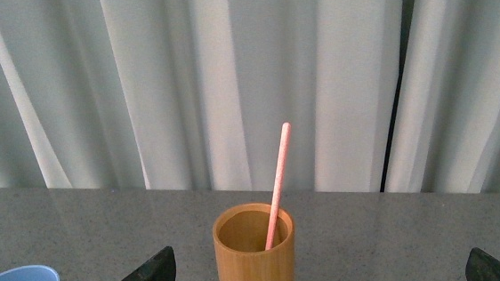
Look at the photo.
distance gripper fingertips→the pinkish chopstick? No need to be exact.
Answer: 11 inches
